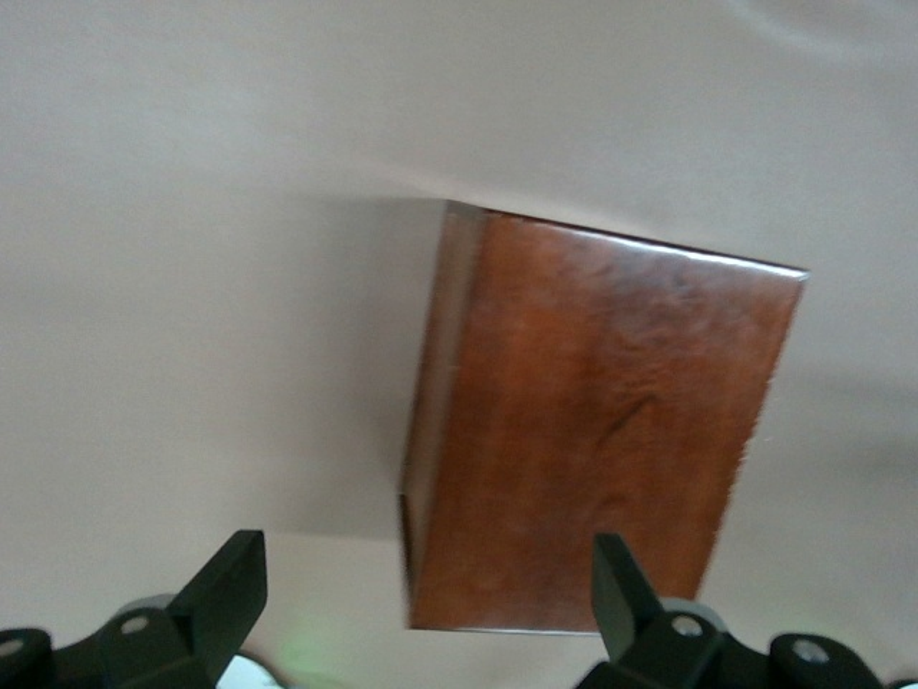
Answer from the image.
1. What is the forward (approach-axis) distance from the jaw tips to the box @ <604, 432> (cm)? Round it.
Only counting the approach direction, the box @ <604, 432> is forward of the fingertip plane by 27 cm.
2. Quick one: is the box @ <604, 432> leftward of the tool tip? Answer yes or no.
No.
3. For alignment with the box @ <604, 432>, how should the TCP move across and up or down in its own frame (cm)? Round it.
Aligning the claw with the box @ <604, 432> in the gripper's own frame takes 12 cm right and 3 cm down.
